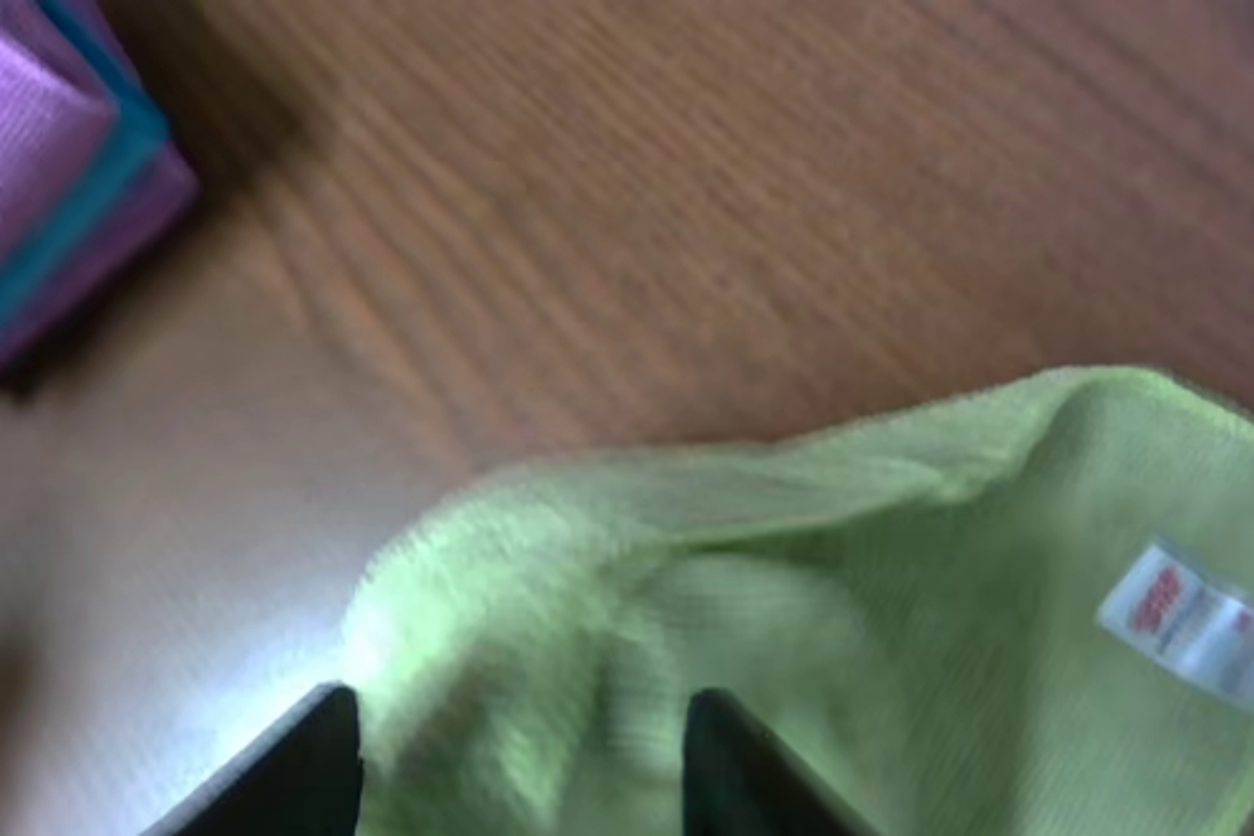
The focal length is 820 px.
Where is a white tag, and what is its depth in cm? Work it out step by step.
Position in the image: (1184, 618)
Opposite edges: (1173, 673), (1221, 588)
Size in the image = √((1221 - 1173)² + (673 - 588)²) = 98 px
Physical size ≈ 2.2 cm
Depth = focal length · physical size / size in the image = 820 · 2.2 / 98 = 18.4 cm
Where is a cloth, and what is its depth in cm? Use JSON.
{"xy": [859, 570], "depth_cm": 19.2}
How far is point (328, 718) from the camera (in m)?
0.082
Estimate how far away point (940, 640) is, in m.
0.191
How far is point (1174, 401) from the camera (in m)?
0.197
